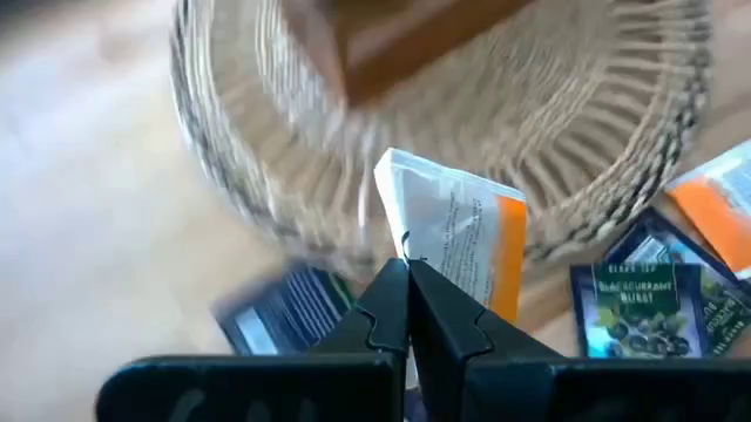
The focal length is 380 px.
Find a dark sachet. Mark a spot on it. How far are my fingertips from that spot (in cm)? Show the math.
Where the fingertips would meet: at (413, 280), depth ≈ 11.0 cm
Dark sachet: at (637, 303), depth ≈ 21.0 cm
Ahead = object depth - fingertip depth = 21.0 - 11.0 = 10.0 cm
Right of the fingertips ≈ 13.4 cm
Down from the fingertips ≈ 3.0 cm
Total distance = √(ahead² + right² + down²) = √(10.0² + 13.4² + 3.0²) = 17.0 cm
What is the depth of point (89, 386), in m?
0.217
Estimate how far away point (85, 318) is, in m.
0.228
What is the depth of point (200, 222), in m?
0.242
